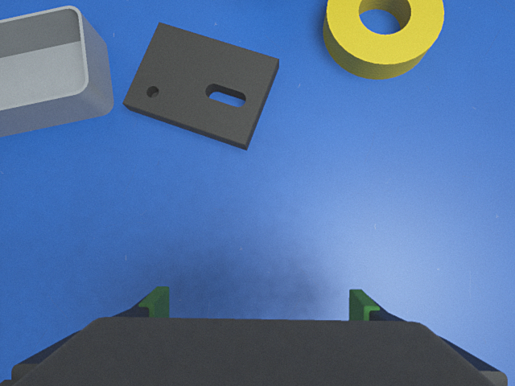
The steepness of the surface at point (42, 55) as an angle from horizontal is 0°.
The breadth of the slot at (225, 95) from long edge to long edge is 1.0 centimeters.
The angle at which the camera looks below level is 80°.
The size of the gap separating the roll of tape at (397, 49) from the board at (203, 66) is 3.5 centimeters.
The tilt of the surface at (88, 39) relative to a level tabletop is 89°.
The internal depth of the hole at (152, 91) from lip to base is 0.9 centimeters.
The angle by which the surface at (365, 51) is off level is 0°.
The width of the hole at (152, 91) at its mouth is 0.8 centimeters.
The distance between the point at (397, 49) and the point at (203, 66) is 12.0 centimeters.
